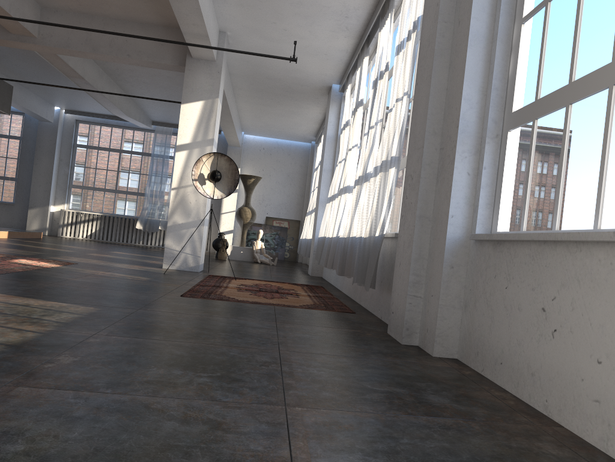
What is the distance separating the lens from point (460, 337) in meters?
3.66

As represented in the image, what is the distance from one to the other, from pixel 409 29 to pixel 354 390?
13.7 feet

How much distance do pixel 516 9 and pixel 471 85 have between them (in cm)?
57

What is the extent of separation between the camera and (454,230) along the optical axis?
12.0ft

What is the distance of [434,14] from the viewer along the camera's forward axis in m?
4.14

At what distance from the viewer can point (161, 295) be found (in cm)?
530

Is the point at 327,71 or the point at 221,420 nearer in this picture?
the point at 221,420

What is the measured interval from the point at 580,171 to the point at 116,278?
5.34 m

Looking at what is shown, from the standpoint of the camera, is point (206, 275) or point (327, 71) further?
point (327, 71)

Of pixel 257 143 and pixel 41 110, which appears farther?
pixel 257 143

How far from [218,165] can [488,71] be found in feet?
18.0

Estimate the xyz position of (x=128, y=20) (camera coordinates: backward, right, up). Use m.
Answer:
(-8.71, -3.31, 3.64)

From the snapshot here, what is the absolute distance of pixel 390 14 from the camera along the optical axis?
6.55 metres

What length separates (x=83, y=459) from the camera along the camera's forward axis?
1510 millimetres

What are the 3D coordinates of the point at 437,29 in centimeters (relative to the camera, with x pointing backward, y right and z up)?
(-402, 81, 161)

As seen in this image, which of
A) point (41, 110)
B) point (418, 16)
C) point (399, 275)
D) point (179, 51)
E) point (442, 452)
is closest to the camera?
point (442, 452)

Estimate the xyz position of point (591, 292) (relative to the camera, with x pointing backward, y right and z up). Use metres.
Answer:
(-2.27, 1.11, -0.21)

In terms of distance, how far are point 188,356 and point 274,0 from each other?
6022mm

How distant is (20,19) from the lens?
24.5ft

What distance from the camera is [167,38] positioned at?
8807 mm

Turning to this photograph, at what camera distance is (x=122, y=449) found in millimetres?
1607

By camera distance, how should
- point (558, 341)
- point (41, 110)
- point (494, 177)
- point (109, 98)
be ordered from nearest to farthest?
point (558, 341), point (494, 177), point (109, 98), point (41, 110)

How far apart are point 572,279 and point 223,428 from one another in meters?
1.65
